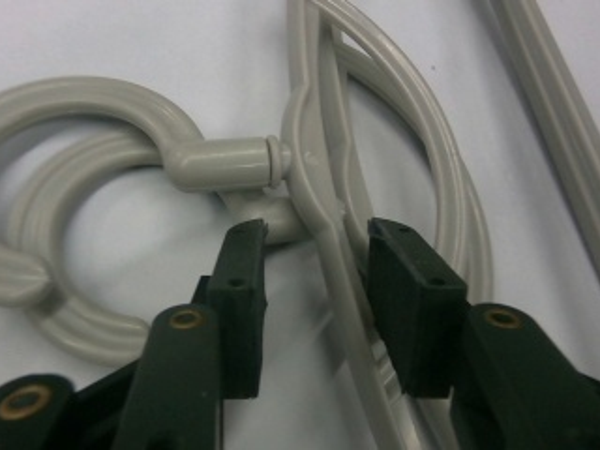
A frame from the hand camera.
Q1. What depth does the camera see the point at (381, 156) at (inches)? Round it.
A1. 6 inches

Q2. what is distance of the point at (507, 252) to the camera
(in inches) Round it.
A2. 6 inches

Q3. How far does the point at (235, 389) lie from the point of view of this shot (inches)? Round it.
A3. 3 inches

Q4. Figure out whether the point at (83, 141) or the point at (357, 334) is nearer the camera.
A4. The point at (357, 334)

Q5. How long would a straight line from the point at (381, 156) to the point at (235, 389) be (inches)? Round it.
A5. 4 inches

Q6. Distance of the point at (265, 158) from the lens (inches)? Round it.
A6. 4 inches

Q7. what is distance of the point at (310, 220) to the camera
(in inches) Round it.
A7. 4 inches

